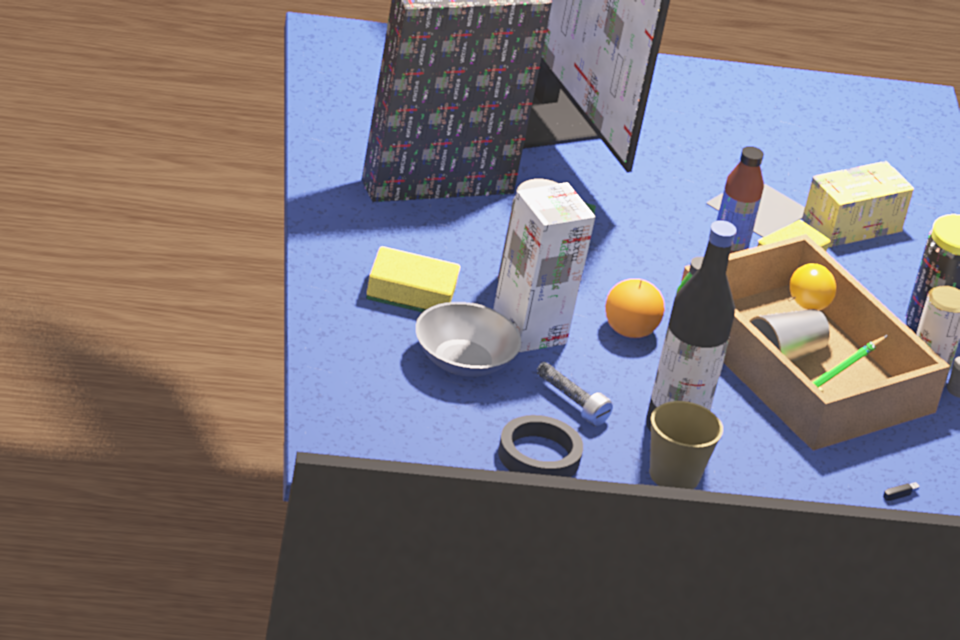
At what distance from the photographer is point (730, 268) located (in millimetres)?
4675

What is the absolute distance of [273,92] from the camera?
655.6cm

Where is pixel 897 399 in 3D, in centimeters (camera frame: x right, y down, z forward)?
(52.1, 9.9, 453.2)

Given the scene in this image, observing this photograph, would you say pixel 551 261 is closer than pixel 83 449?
Yes

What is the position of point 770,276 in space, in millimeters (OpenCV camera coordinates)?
(378, -57, 4733)

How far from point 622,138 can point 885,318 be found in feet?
1.43

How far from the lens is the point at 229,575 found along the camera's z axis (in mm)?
5484

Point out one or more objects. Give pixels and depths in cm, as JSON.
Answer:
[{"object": "bowl", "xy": [467, 338], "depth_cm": 455.5}]

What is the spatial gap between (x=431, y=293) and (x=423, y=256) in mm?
71

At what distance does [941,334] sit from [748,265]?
0.28 metres

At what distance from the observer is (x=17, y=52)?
6.53m

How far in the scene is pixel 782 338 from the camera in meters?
4.56

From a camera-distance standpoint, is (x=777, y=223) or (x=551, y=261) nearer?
(x=551, y=261)

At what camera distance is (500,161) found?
4.80m

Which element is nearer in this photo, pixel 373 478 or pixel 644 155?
pixel 373 478

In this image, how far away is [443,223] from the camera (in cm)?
475.8

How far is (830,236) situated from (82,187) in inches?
70.84

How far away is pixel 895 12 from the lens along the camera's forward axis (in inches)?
280.86
